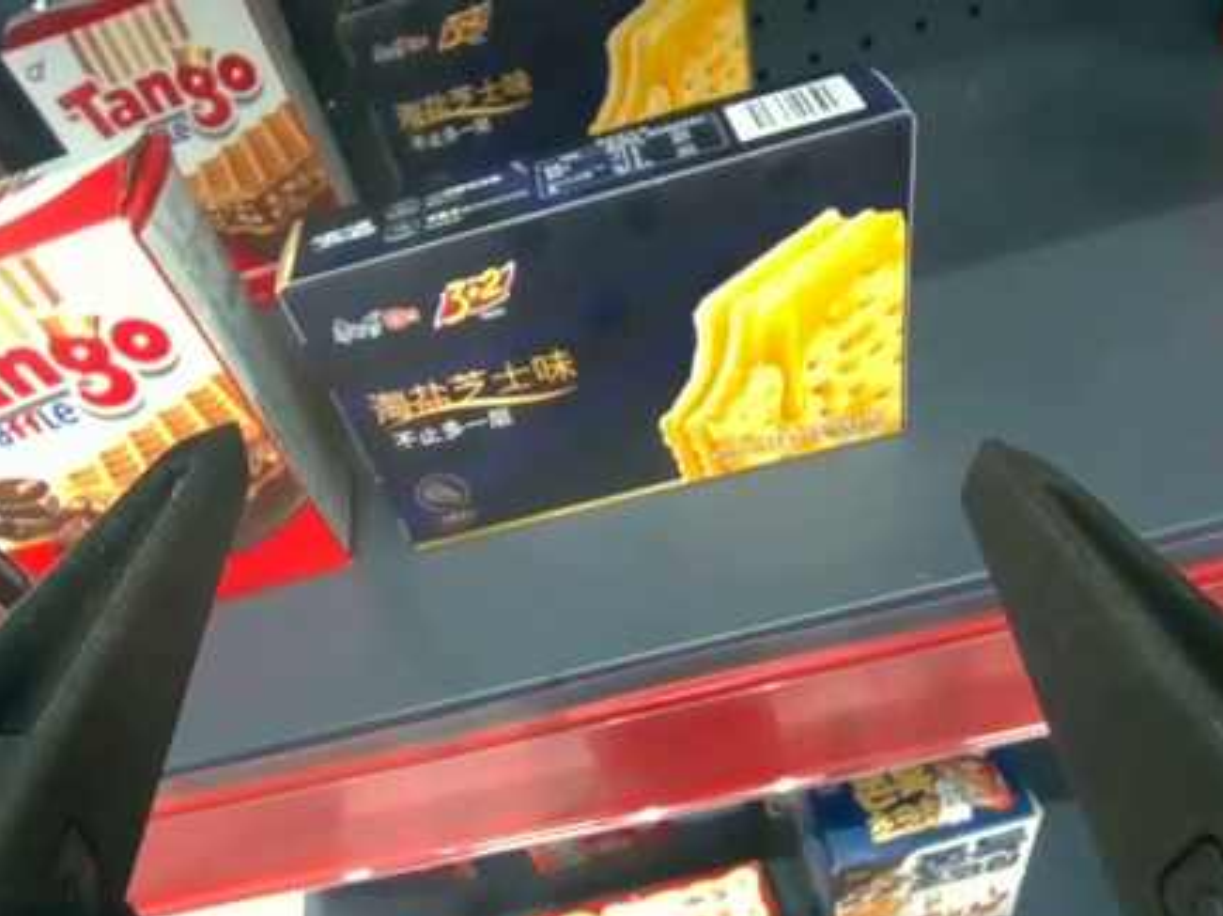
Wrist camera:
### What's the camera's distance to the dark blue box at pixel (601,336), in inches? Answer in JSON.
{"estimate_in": 9.9}

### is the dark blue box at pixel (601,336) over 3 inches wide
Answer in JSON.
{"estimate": true}

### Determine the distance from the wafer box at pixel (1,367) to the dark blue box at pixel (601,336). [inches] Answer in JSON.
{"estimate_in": 6.0}

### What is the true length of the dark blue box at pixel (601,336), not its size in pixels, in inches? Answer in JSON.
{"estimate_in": 6.3}

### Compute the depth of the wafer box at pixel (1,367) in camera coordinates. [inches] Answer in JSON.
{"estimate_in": 8.9}

